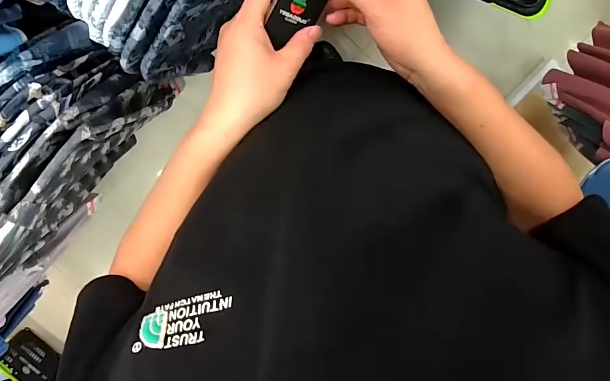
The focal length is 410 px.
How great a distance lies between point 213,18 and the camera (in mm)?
464

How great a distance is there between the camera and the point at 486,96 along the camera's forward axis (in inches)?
13.83

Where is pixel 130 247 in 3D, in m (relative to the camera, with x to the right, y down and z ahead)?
(-0.176, 0.058, 0.387)

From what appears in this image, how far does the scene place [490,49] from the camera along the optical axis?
1389mm

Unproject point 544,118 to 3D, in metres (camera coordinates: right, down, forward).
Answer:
(0.928, -0.272, 1.354)

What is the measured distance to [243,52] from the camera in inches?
13.30

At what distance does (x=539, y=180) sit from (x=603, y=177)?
0.549 metres

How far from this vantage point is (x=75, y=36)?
58.5 cm

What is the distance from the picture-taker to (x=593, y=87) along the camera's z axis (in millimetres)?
1026

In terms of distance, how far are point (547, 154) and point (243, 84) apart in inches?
12.15

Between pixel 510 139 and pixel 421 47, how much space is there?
0.121 meters

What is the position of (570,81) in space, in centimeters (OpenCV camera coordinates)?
(82.8, -33.1, 102.8)

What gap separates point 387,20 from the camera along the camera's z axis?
13.17 inches

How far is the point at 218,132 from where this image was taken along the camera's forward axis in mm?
354

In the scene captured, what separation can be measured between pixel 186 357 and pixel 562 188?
1.247 ft

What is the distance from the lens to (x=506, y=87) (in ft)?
4.923
